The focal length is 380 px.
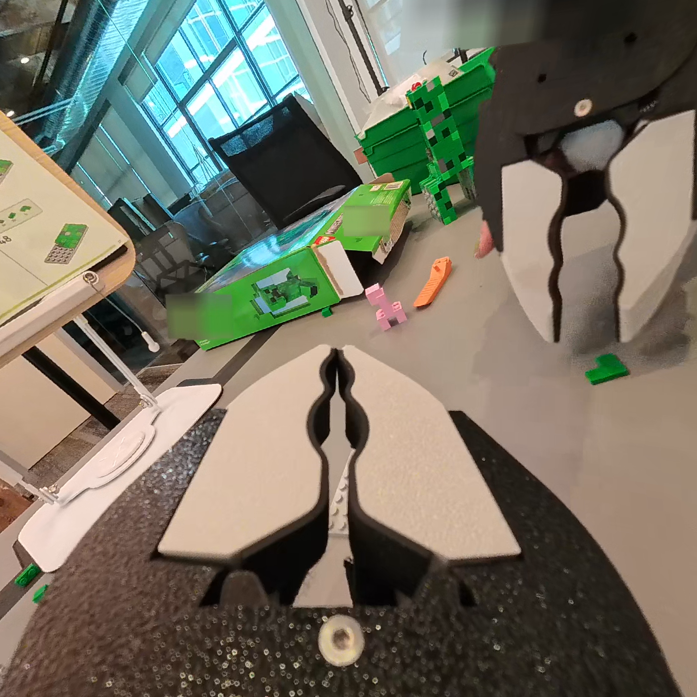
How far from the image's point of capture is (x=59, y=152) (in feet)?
16.450

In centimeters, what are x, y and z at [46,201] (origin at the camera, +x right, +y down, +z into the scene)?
(-30.3, -14.5, 38.3)

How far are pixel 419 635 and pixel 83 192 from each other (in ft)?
1.663

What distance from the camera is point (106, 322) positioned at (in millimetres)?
3545

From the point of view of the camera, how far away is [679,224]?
163 mm

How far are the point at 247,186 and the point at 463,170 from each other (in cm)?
100.2

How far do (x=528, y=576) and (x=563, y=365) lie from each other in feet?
0.594

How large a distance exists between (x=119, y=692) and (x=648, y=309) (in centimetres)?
22.0

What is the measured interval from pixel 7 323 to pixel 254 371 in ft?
0.725

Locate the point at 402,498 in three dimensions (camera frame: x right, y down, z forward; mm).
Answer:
(10, 29, 72)

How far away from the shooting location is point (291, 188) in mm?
1391

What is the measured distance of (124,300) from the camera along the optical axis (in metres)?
3.544

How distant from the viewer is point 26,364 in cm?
301.3

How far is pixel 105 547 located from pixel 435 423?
0.071 meters

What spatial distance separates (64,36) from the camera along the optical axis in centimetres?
417.3

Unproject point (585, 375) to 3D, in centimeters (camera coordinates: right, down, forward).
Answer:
(12.3, 1.5, 20.1)

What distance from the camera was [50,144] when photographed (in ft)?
15.977

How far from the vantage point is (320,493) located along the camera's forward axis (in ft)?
0.236

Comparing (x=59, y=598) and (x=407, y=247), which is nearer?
(x=59, y=598)

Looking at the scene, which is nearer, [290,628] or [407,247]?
[290,628]
